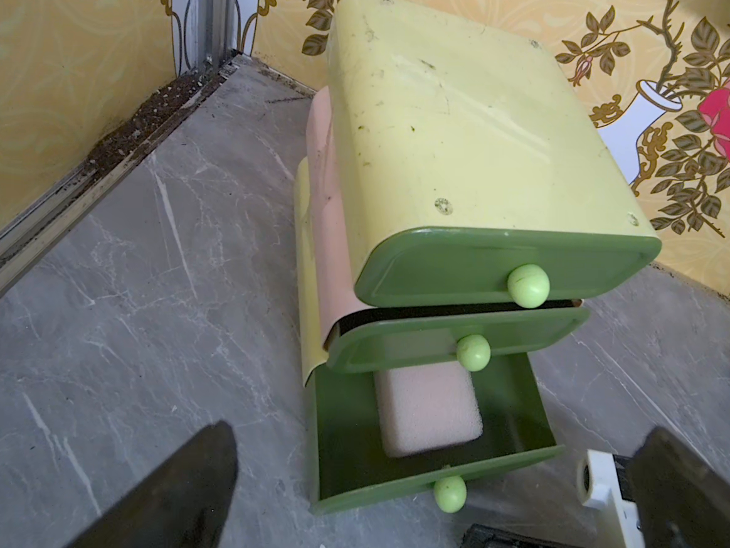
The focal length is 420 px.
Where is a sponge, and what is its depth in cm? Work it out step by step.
Position in the image: (430, 417)
Edge pixels: (379, 415), (476, 401)
Size in pixels = sqrt((476 - 379)^2 + (415 - 401)^2) = 98 px
Actual size ≈ 7.5 cm
Distance = focal length * actual size / size in pixels = 420 * 7.5 / 98 = 32.1 cm
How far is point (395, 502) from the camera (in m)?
0.323
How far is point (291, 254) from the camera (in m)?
0.416
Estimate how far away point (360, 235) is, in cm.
21.3
